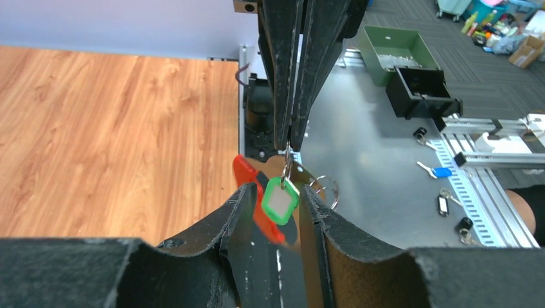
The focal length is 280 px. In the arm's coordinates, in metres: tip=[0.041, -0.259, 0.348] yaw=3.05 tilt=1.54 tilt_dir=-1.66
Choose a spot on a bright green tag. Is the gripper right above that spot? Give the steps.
Bright green tag: at (286, 196)
Where the gripper would land: (274, 192)
Error right in the image ≈ 0.007 m
Error up in the image ≈ -0.001 m
Image right, in the arm's axes = (cos(yaw), sin(yaw)) = (cos(3.05), sin(3.05)) = (-0.996, 0.091)
Image up, in the arm's axes = (-sin(yaw), cos(yaw)) = (-0.091, -0.996)
Move = error right × image right + error up × image up = 0.007 × (-0.996, 0.091) + (-0.001) × (-0.091, -0.996) = (-0.007, 0.002) m
Target = tip + move = (0.041, -0.259) + (-0.007, 0.002) = (0.034, -0.257) m
Distance to move = √((-0.007)² + 0.002²) = 0.007 m
Lined up (within 0.02 m)? 0.007 < 0.02, so yes
